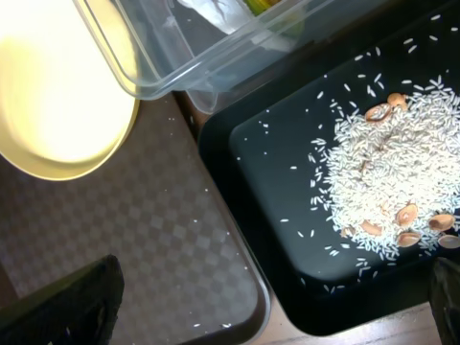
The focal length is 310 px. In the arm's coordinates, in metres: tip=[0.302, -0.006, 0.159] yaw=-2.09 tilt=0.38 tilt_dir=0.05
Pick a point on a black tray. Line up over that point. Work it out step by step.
Black tray: pixel (266, 192)
Spot straight below the gripper: (315, 191)
Error right in the picture ≈ -0.042 m
Error up in the picture ≈ -0.002 m
Picture right, in the arm's axes = (cos(yaw), sin(yaw)) = (cos(-2.09), sin(-2.09)) = (-0.496, -0.868)
Picture up, in the arm's axes = (-sin(yaw), cos(yaw)) = (0.868, -0.496)
Move = error right × picture right + error up × picture up = -0.042 × (-0.496, -0.868) + (-0.002) × (0.868, -0.496) = (0.019, 0.037) m
Target = tip + move = (0.302, -0.006) + (0.019, 0.037) = (0.321, 0.031) m
Length of the move = √(0.019² + 0.037²) = 0.042 m
Lined up before the move (within 0.02 m)? 0.042 ≥ 0.02, so no
